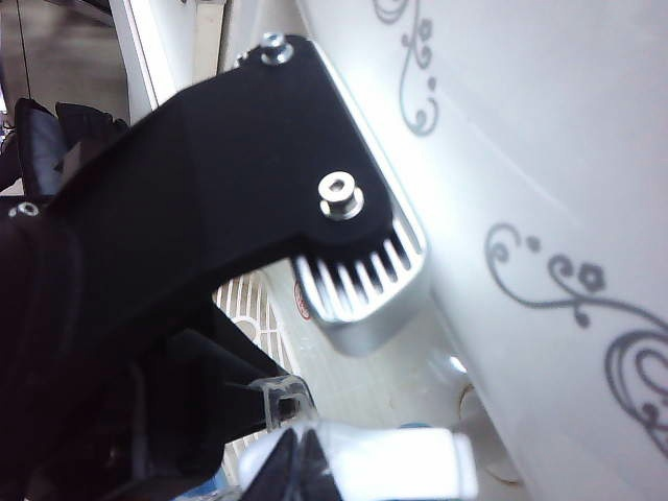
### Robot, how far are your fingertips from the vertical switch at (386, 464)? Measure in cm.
about 2.0 centimetres

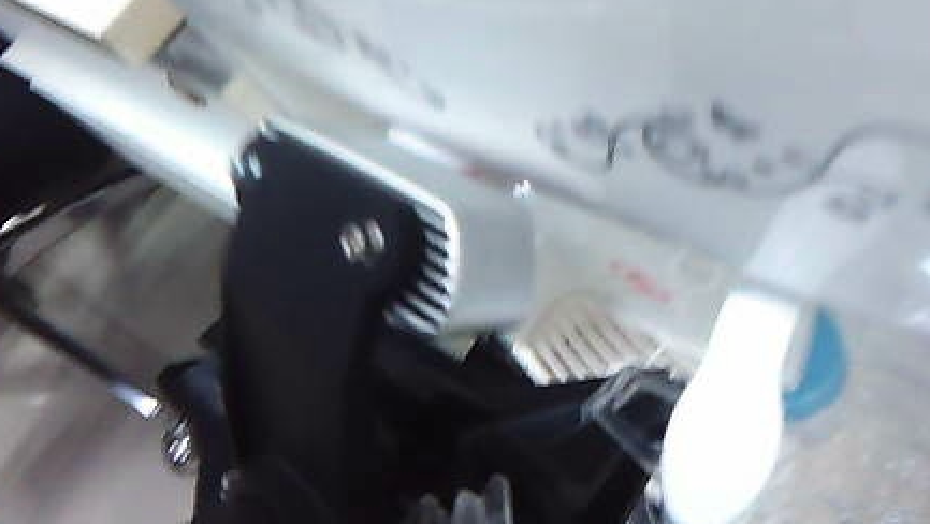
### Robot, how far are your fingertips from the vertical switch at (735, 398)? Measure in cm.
about 9.2 centimetres

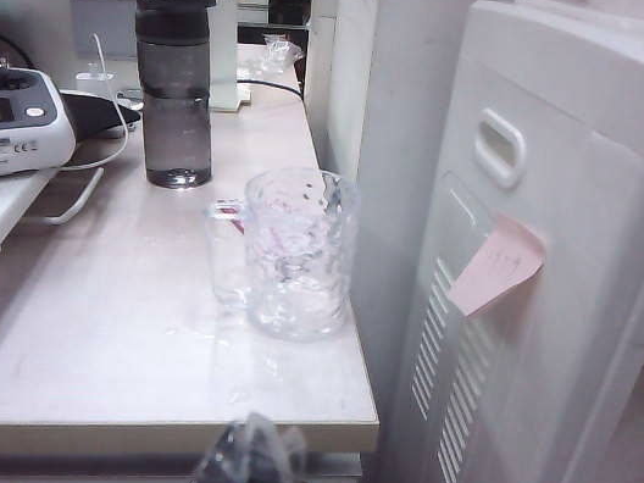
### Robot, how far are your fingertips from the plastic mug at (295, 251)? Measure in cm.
about 25.2 centimetres

